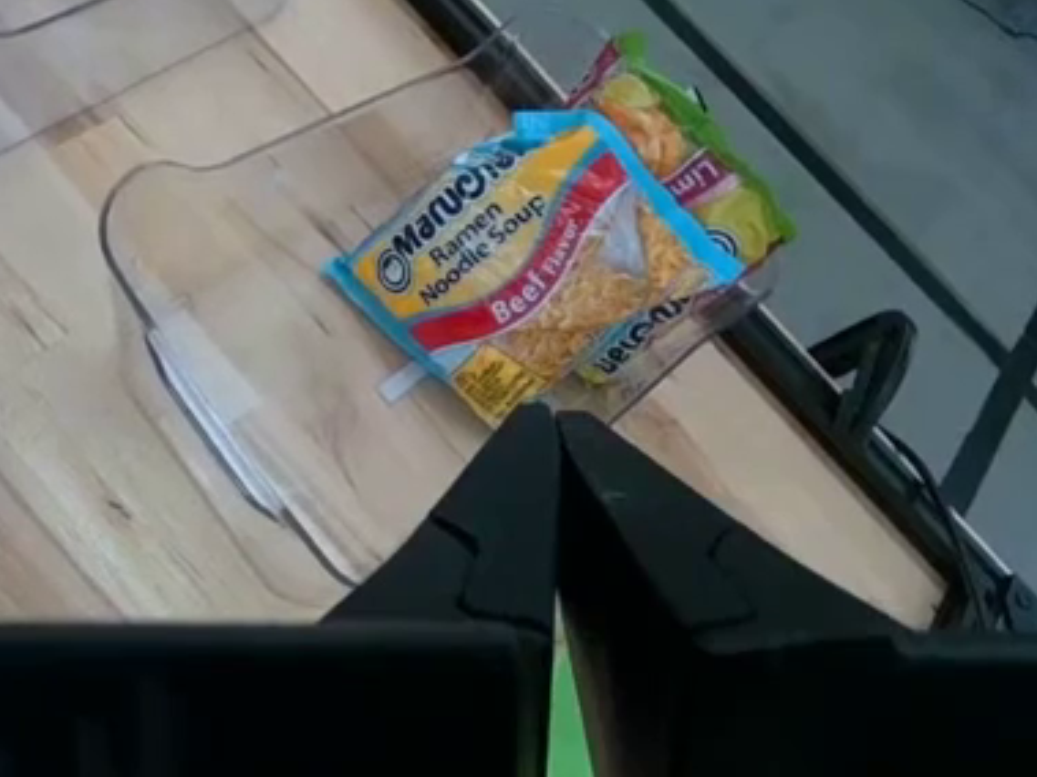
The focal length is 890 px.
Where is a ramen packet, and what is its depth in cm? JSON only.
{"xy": [543, 244], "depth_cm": 36.8}
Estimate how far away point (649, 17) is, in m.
2.09
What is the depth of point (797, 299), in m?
1.85
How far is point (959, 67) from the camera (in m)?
2.53
